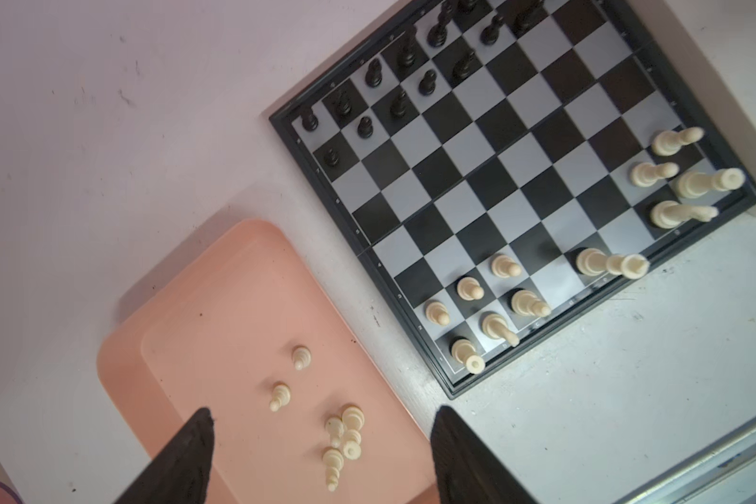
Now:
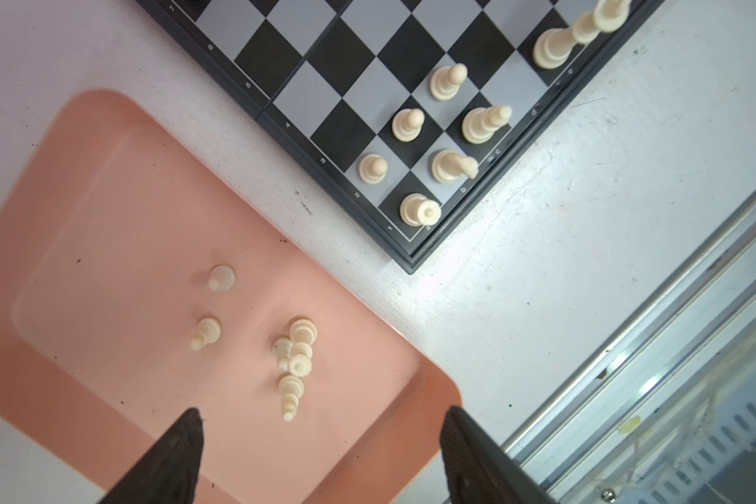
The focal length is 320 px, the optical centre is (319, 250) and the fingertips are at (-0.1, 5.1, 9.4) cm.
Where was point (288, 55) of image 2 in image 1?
[390, 219]
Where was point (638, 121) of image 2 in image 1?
[662, 324]
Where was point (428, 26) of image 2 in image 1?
[497, 223]
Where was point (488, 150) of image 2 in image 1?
[530, 321]
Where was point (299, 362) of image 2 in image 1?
[352, 448]
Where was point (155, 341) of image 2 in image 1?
[238, 391]
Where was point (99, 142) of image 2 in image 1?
[242, 240]
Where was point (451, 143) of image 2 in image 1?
[500, 309]
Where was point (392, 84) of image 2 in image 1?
[463, 256]
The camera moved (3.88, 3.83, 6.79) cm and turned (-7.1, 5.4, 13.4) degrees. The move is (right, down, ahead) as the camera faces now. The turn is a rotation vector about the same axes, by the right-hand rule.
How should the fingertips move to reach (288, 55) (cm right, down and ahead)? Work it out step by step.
Match in image 1: (390, 219)
Lens distortion: small, but non-square pixels can throw off triangulation
Estimated depth ≈ 17.6 cm
Right of the camera ≈ -1.7 cm
Down from the camera ≈ -10.0 cm
From the fingertips = (right, down, depth) - fingertips = (-1.7, -10.0, 17.6) - (-0.1, 5.1, 9.4) = (-1.6, -15.1, 8.2) cm
Is that point where the fingertips would close? no
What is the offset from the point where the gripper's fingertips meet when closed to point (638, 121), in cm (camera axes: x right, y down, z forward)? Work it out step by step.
Match in image 1: (662, 324)
Lens distortion: small, but non-square pixels can throw off triangulation
Estimated depth ≈ 20.2 cm
Right of the camera ≈ 20.2 cm
Down from the camera ≈ -7.6 cm
From the fingertips = (right, down, depth) - fingertips = (20.2, -7.6, 20.2) - (-0.1, 5.1, 9.4) = (20.3, -12.7, 10.8) cm
Is that point where the fingertips would close? no
